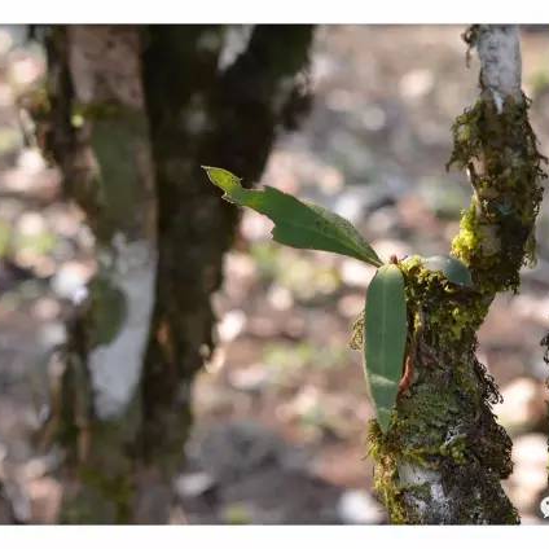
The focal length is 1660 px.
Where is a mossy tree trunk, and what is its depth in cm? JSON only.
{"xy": [447, 317], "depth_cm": 67.9}
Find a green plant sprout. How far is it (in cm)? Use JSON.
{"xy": [380, 288], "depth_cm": 65.4}
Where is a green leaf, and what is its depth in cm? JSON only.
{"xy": [297, 219], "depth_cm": 66.0}
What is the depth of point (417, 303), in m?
0.673
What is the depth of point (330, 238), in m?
0.660
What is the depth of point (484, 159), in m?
0.692
